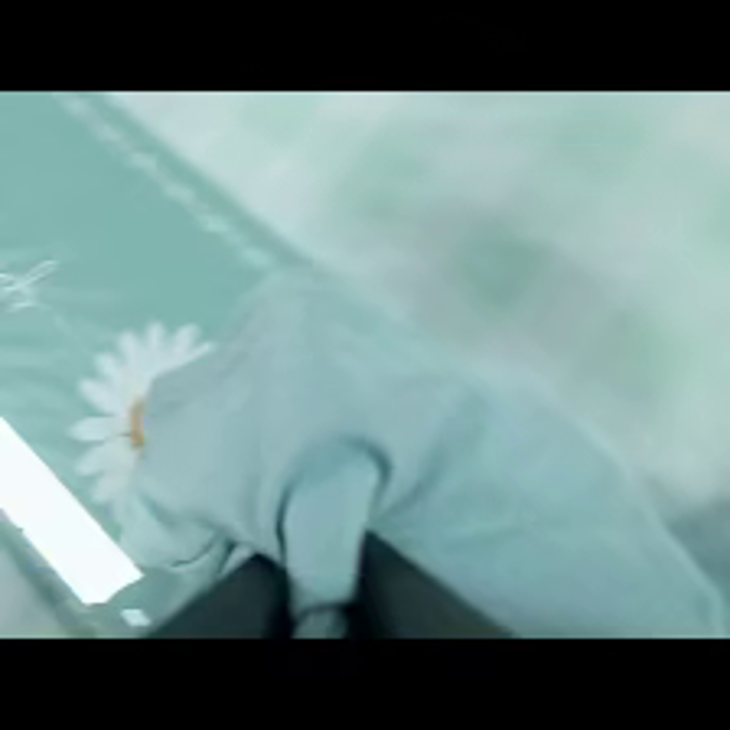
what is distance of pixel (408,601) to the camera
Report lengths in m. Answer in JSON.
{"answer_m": 0.147}
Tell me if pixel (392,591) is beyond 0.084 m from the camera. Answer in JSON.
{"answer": true}
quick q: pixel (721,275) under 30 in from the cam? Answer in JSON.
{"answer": true}
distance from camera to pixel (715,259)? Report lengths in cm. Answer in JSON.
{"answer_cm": 32.2}
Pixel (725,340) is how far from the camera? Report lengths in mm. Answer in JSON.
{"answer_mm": 316}
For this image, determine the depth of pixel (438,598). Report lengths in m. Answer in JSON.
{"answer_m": 0.148}
